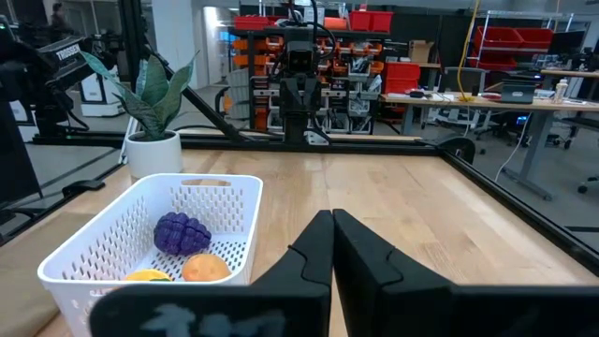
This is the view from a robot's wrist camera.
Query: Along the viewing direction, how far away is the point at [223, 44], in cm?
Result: 456.0 centimetres
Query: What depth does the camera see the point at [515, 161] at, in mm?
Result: 2857 millimetres
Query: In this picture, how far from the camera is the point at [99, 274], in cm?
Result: 26.3 centimetres
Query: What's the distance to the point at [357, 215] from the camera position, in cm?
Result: 45.8 centimetres
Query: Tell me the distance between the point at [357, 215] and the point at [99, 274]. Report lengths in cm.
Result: 32.5 centimetres
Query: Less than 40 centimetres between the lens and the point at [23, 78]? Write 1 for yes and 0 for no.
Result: 0
